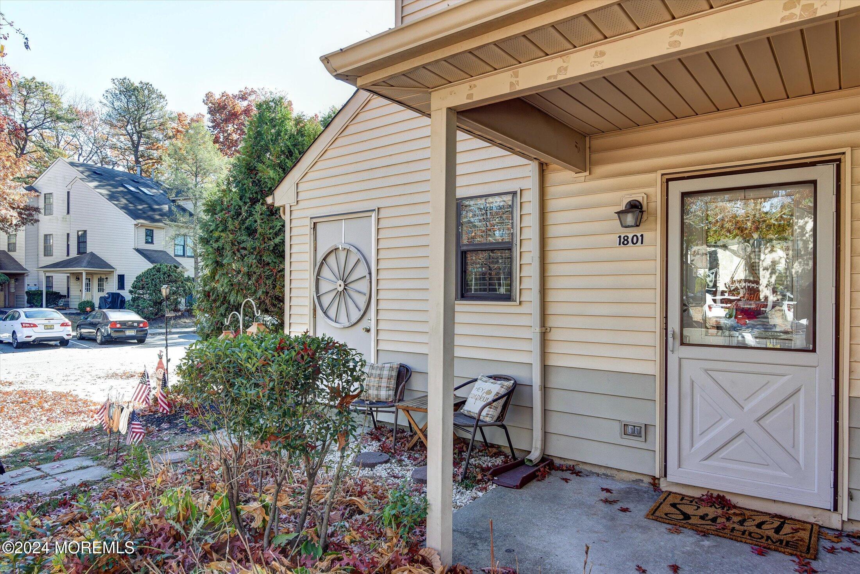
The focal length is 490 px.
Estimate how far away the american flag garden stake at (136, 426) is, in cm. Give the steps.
Edge pixels: (133, 411), (129, 445)
Actual size ≈ 29.5 cm
Size in the image = √((133 − 129)² + (445 − 411)²) = 34 px
Depth = focal length × actual size ÷ size in the image = 490 × 29.5 ÷ 34 = 425.1 cm
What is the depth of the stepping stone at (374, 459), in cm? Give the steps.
Edge pixels: (354, 459), (390, 459)
Actual size ≈ 30.5 cm
Size in the image = 390 − 354 = 36 px
Depth = focal length × actual size ÷ size in the image = 490 × 30.5 ÷ 36 = 415.1 cm
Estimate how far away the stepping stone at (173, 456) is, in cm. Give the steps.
Edge pixels: (153, 459), (190, 455)
Actual size ≈ 31.5 cm
Size in the image = √((190 − 153)² + (459 − 455)²) = 37 px
Depth = focal length × actual size ÷ size in the image = 490 × 31.5 ÷ 37 = 417.2 cm
